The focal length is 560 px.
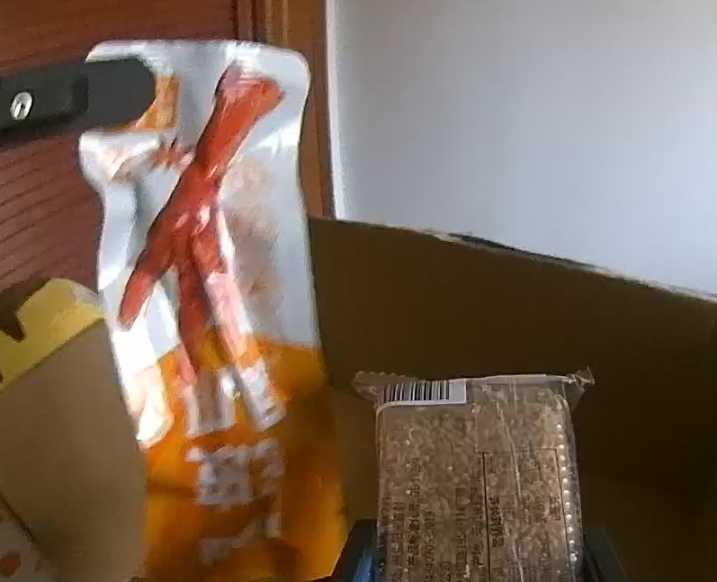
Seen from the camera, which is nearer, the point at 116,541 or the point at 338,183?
the point at 116,541

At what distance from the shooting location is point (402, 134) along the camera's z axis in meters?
2.044

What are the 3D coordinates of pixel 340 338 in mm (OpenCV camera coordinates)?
(-12, 30, 358)

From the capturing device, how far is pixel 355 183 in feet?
7.397

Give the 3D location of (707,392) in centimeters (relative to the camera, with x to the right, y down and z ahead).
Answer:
(16.8, 4.5, 22.6)

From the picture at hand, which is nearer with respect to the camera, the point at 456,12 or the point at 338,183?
the point at 456,12

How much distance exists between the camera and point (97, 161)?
136 millimetres

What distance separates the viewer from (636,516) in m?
0.255

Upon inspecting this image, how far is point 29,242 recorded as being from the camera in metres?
0.738

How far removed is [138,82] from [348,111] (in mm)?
2097

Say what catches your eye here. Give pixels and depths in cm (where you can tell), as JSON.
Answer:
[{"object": "open cardboard box", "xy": [708, 425], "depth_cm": 23.2}, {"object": "clear-wrapped grain bar", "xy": [482, 561]}]

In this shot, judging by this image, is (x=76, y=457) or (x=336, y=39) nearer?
(x=76, y=457)

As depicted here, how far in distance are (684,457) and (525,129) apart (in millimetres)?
1695

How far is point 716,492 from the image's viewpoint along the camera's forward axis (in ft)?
0.711

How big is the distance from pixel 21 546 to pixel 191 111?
0.294 meters

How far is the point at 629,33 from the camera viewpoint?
4.732ft

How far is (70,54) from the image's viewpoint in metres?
0.724

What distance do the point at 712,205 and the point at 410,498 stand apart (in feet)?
5.892
